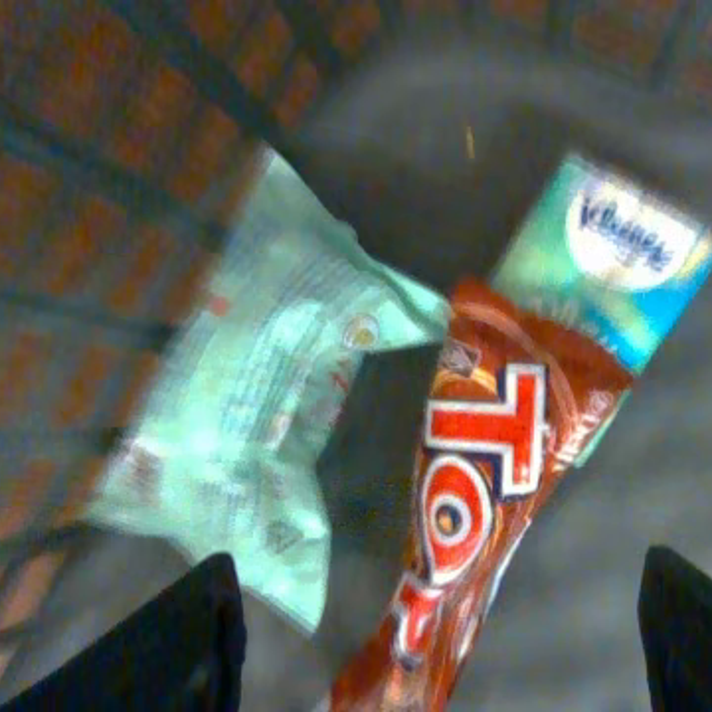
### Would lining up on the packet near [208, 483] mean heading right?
Nope.

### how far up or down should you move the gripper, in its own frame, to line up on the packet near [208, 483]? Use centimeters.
3.6 down

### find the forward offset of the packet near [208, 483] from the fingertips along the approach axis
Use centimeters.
7.2

